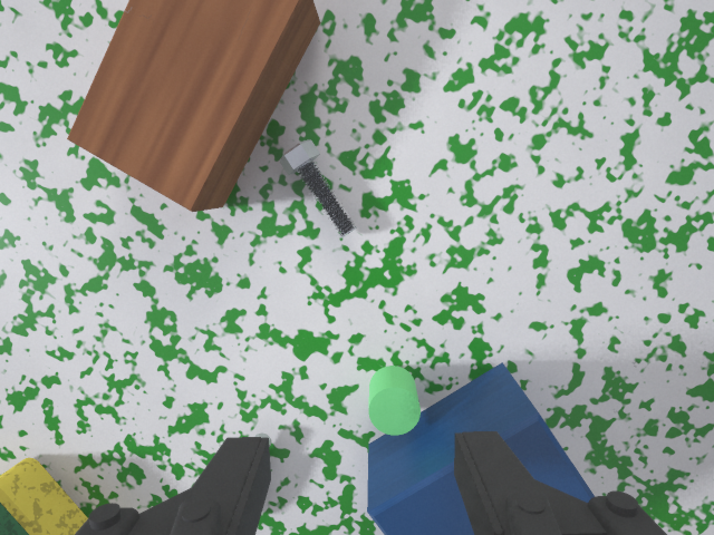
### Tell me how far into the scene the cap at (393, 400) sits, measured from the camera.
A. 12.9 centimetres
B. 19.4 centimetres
A. 12.9 centimetres

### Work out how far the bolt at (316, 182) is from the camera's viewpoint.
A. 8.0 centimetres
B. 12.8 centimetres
B. 12.8 centimetres

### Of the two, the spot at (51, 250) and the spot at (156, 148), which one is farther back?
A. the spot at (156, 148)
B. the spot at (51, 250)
B. the spot at (51, 250)

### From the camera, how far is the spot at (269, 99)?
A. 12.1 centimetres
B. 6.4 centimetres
A. 12.1 centimetres

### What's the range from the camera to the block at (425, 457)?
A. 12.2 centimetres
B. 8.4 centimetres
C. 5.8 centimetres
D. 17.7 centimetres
A. 12.2 centimetres

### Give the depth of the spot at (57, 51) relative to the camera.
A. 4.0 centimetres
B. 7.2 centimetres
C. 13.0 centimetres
C. 13.0 centimetres

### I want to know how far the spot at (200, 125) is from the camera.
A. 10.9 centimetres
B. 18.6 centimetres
A. 10.9 centimetres

